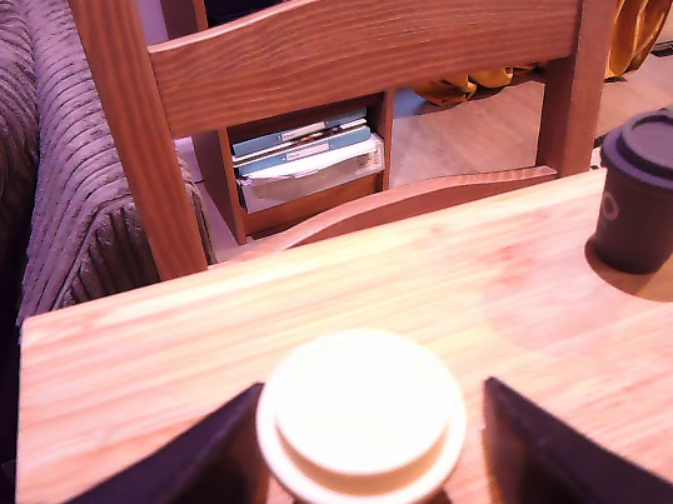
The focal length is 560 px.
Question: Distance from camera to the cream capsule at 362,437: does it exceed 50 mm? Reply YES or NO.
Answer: YES

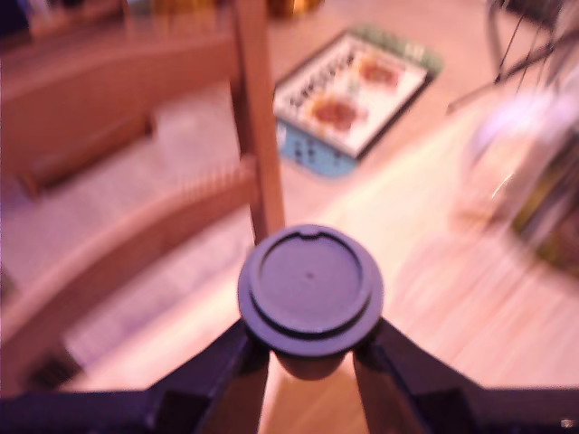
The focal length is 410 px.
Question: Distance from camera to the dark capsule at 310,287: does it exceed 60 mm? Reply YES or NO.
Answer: YES

